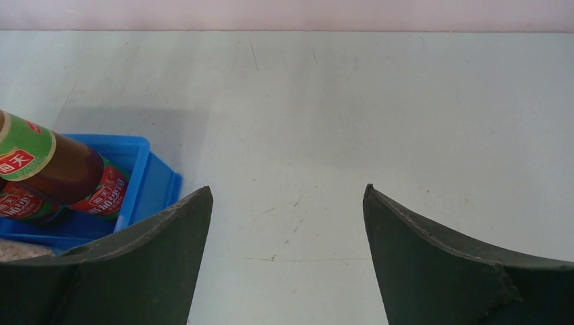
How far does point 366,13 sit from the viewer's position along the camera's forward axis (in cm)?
38.4

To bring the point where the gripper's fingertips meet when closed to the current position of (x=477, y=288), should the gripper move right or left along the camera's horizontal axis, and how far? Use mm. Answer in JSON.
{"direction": "right", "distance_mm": 41}

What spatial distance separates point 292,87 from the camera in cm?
37.4

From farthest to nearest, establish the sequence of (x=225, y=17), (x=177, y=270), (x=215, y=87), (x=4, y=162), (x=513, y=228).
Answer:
(x=225, y=17) > (x=215, y=87) > (x=513, y=228) > (x=4, y=162) > (x=177, y=270)

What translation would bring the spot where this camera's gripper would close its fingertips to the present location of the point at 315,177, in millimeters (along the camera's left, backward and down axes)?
(-31, -174, -1)

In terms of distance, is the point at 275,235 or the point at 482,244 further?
the point at 275,235

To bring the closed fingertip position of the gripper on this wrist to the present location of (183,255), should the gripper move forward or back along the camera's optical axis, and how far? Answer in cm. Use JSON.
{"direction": "back", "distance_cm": 4.1}

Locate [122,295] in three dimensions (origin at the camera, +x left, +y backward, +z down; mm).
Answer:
(40, -68, 31)

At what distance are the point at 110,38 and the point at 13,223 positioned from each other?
282 mm

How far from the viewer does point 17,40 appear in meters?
0.447

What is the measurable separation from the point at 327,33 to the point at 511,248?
1.094 ft

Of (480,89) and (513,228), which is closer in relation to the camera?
(513,228)

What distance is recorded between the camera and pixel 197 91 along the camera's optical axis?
1.255 ft

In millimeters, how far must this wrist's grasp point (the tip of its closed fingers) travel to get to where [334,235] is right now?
166

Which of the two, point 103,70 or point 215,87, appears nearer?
point 215,87

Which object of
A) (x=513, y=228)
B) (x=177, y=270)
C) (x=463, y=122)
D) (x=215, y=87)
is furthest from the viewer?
(x=215, y=87)

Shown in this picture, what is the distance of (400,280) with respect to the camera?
0.101 m

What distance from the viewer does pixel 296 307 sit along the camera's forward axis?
274 mm

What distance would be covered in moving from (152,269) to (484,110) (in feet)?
1.261

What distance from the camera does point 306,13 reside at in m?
0.392

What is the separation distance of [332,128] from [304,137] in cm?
3.5

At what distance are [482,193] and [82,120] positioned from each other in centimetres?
48.8

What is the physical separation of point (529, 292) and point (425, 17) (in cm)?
41.8

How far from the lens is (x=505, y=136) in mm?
327

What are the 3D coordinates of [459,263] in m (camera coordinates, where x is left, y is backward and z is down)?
(-0.039, -0.067, 0.023)

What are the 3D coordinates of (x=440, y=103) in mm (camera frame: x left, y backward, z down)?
(-182, -350, -72)

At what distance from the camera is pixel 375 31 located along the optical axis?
0.407m
